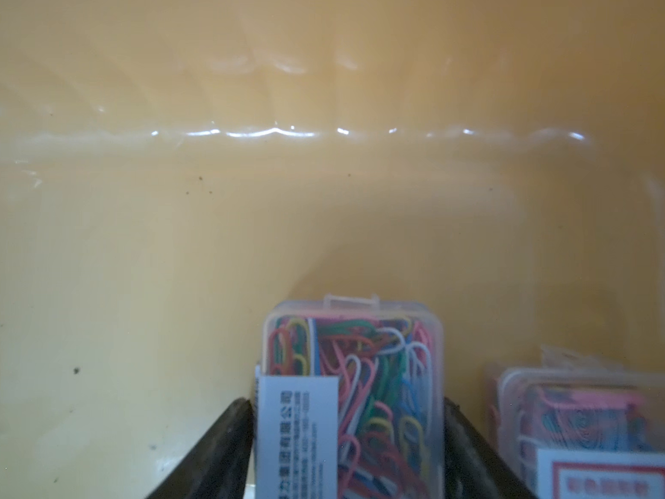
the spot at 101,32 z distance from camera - 3 inches
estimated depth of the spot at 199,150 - 4 inches
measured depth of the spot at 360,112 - 4 inches
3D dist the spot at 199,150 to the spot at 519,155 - 4 inches
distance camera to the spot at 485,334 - 4 inches
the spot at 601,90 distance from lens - 3 inches
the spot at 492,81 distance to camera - 3 inches
